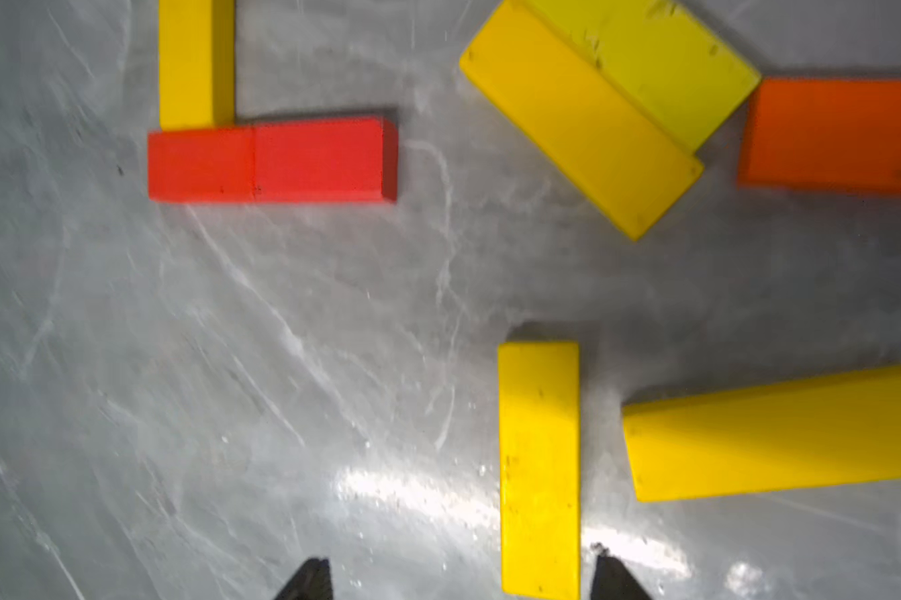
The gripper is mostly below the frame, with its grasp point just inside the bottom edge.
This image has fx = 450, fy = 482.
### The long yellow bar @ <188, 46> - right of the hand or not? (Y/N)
N.

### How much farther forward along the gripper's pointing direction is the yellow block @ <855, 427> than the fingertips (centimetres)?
5.1 centimetres.

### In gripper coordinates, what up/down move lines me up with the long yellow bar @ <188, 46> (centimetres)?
Up by 10.3 centimetres.

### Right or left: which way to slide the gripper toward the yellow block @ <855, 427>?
Right.

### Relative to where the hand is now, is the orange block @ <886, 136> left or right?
Right.

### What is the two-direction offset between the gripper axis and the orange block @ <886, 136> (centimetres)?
Right by 13.1 centimetres / up by 7.6 centimetres.

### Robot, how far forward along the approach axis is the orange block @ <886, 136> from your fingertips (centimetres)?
8.2 centimetres.

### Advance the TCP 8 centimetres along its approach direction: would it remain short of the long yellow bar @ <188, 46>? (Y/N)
Y.

